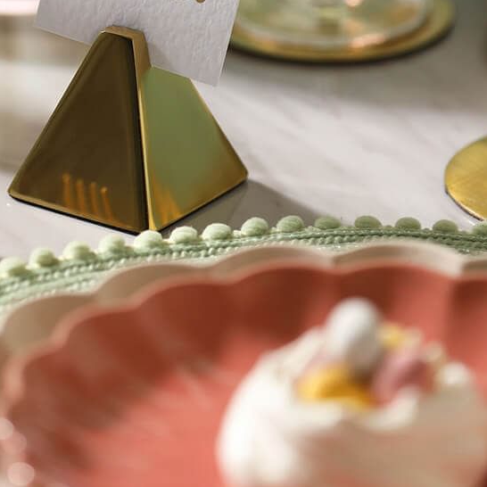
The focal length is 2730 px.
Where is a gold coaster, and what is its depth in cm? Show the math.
Pixel: (354, 55)
Endpoints: (234, 47), (451, 26)
Size in the image = sqrt((451 - 234)^2 + (47 - 26)^2) = 218 px
True size: about 7.3 cm
Depth = focal length * true size / size in the image = 2730 * 7.3 / 218 = 91.4 cm
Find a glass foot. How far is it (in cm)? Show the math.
Pixel: (331, 8)
Endpoints: (239, 9), (430, 9)
Size in the image = 430 - 239 = 191 px
True size: about 6.5 cm
Depth = focal length * true size / size in the image = 2730 * 6.5 / 191 = 92.9 cm
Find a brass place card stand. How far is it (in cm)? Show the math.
Pixel: (127, 144)
Endpoints: (30, 150), (227, 142)
Size in the image = sqrt((227 - 30)^2 + (150 - 142)^2) = 197 px
True size: about 5.6 cm
Depth = focal length * true size / size in the image = 2730 * 5.6 / 197 = 77.6 cm
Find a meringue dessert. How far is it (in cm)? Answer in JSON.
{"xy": [358, 427], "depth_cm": 59.1}
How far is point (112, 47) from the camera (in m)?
0.769
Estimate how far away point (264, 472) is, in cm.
59.2
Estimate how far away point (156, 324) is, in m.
0.638
